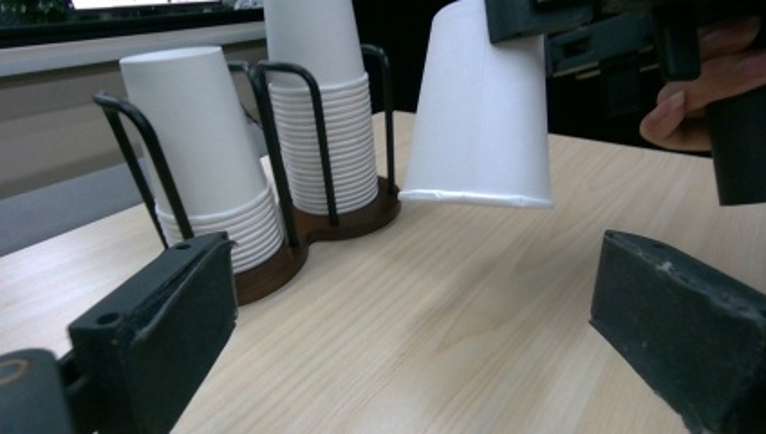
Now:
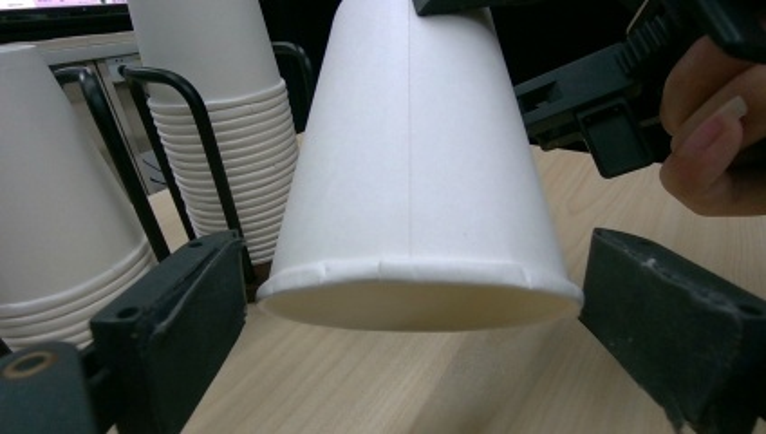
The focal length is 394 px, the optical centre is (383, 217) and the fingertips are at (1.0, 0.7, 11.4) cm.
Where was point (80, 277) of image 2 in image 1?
[235, 203]
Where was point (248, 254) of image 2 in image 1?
[335, 205]
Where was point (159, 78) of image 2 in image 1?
[288, 69]
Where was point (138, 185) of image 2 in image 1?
[274, 143]
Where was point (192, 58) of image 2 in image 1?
[308, 54]
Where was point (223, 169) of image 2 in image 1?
[325, 137]
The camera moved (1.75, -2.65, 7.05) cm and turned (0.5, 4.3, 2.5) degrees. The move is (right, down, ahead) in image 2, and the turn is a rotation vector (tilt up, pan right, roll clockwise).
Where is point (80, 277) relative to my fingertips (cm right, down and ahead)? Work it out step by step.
In image 1: (235, 203)
Lens distortion: small
Without the rotation = (235, 203) rotated by (-0.5, -4.3, -2.5) degrees = (200, 213)
Disparity in x = 200 - 80 = 120 px
Pixels from centre = 200 - 383 = -183 px
Depth = (focal length * move right - pixels from centre * move ahead) / disparity = (394 * 1.75 - (-183) * 7.05) / 120 = (689.5 - (-1290.15)) / 120 = 1979.65 / 120 = 16.5 cm
Right of the camera ~ -12.9 cm
Down from the camera ~ 2.6 cm
Offset = (right, down, depth) - fingertips = (-12.9, 2.6, 16.5) - (1.0, 0.7, 11.4) = (-13.9, 1.9, 5.1) cm
Is that point where the fingertips would close? no
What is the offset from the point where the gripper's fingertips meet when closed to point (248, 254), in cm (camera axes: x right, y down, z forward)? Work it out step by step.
In image 1: (335, 205)
Lens distortion: small
Without the rotation = (335, 205) rotated by (-0.5, -4.3, -2.5) degrees = (304, 211)
Disparity in x = 304 - 248 = 56 px
Pixels from centre = 304 - 383 = -79 px
Depth = (focal length * move right - pixels from centre * move ahead) / disparity = (394 * 1.75 - (-79) * 7.05) / 56 = (689.5 - (-556.95)) / 56 = 1246.45 / 56 = 22.3 cm
Right of the camera = (x - centre x) * depth / focal length = (248 - 383) * 22.3 / 394 = -7.6 cm
Down from the camera = (y - centre y) * depth / focal length = (254 - 217) * 22.3 / 394 = 2.1 cm
Offset = (right, down, depth) - fingertips = (-7.6, 2.1, 22.3) - (1.0, 0.7, 11.4) = (-8.6, 1.4, 10.9) cm
Is that point where the fingertips would close? no
